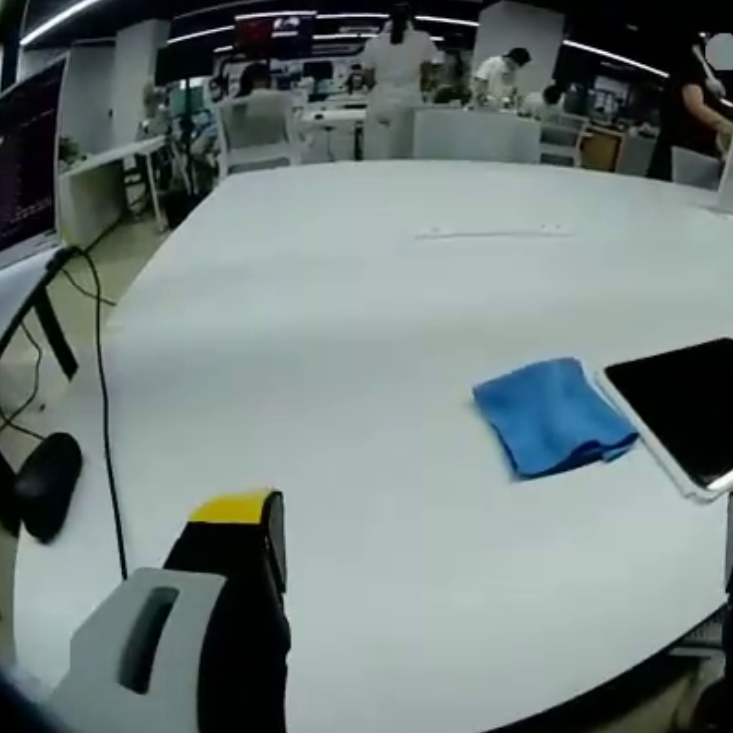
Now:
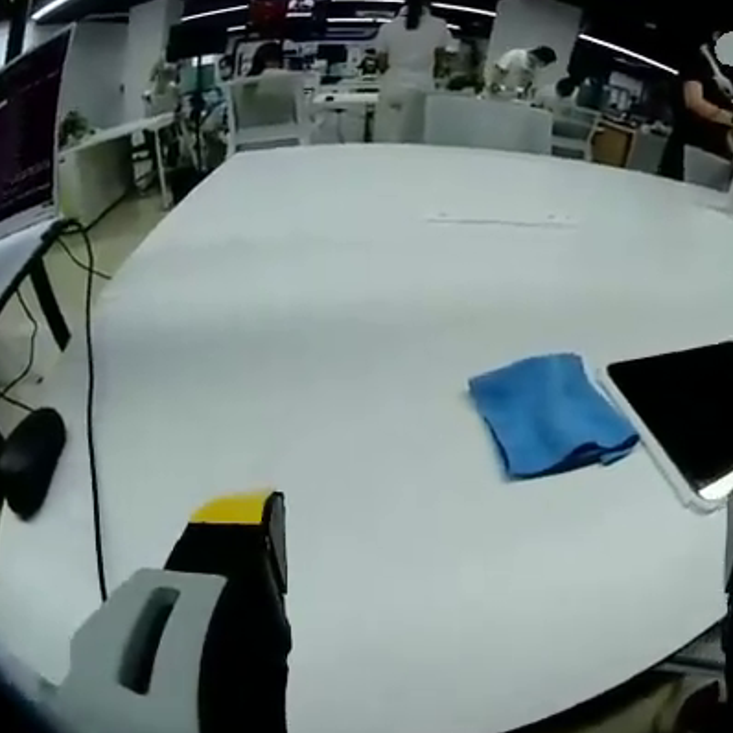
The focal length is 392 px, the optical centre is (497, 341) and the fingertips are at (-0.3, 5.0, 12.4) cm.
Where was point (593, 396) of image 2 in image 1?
[593, 398]
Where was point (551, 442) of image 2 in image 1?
[554, 443]
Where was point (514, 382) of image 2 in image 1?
[516, 388]
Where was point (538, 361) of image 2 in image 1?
[539, 367]
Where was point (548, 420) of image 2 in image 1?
[550, 422]
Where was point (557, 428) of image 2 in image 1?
[559, 429]
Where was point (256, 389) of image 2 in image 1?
[264, 406]
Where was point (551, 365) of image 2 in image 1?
[551, 370]
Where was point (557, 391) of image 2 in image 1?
[557, 394]
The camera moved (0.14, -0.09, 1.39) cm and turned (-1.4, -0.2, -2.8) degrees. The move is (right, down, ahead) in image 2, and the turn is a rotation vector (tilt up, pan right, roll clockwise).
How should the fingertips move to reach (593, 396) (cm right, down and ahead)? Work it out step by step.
Same point in image 1: (593, 398)
Lens distortion: small
Without the rotation = (593, 398) rotated by (1.4, 0.2, 2.8) degrees = (591, 393)
Disparity in y = 393 − 396 = -3 px, too small to triangulate
Depth ≈ 30.9 cm
Right of the camera ≈ 7.9 cm
Down from the camera ≈ 4.5 cm
Offset = (right, down, depth) − fingertips = (7.9, 4.5, 30.9) − (-0.3, 5.0, 12.4) = (8.2, -0.5, 18.5) cm
Between the fingers? no
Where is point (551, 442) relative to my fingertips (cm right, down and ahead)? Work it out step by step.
Same point in image 1: (554, 443)
Lens distortion: small
Without the rotation = (554, 443) rotated by (1.4, 0.2, 2.8) degrees = (550, 436)
Disparity in y = 436 − 442 = -6 px, too small to triangulate
Depth ≈ 27.1 cm
Right of the camera ≈ 3.9 cm
Down from the camera ≈ 7.2 cm
Offset = (right, down, depth) − fingertips = (3.9, 7.2, 27.1) − (-0.3, 5.0, 12.4) = (4.2, 2.2, 14.7) cm
Between the fingers? no
